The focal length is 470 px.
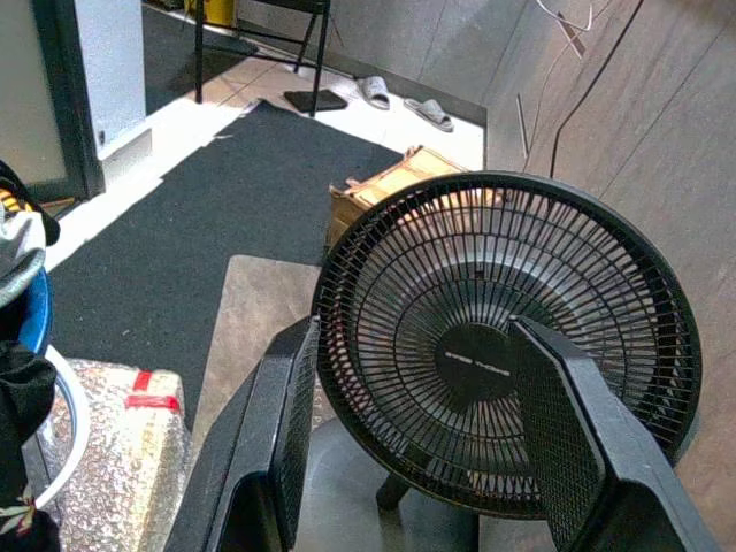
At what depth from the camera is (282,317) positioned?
95.3 centimetres

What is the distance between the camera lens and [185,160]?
4.032 ft

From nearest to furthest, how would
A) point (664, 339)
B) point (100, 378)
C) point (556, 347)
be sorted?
point (556, 347) → point (664, 339) → point (100, 378)

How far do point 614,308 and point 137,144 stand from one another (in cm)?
110.9

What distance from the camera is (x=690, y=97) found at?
0.566 m

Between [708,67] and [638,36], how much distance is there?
264 mm

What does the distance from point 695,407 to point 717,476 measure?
5.1 cm

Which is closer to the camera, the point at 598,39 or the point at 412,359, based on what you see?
the point at 412,359

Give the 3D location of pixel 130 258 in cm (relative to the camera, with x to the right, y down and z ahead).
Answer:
(-49.0, -2.9, 95.6)

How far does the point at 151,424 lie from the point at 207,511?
0.546 meters

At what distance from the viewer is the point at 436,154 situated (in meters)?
1.186

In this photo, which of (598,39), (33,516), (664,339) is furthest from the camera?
(598,39)

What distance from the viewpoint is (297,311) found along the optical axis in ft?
3.198

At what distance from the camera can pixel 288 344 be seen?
93 millimetres

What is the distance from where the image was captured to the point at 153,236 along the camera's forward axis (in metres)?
1.013

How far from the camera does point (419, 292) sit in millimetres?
439

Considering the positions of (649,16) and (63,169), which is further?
(63,169)

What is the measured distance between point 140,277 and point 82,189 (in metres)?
0.270

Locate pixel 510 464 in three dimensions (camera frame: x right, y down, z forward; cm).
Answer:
(13.9, 18.8, 45.5)

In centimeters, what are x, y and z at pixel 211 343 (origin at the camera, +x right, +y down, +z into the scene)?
(-29.4, 13.3, 87.0)

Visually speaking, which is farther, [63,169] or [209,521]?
[63,169]

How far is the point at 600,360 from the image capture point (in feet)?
1.327

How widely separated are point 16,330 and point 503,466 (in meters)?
0.416
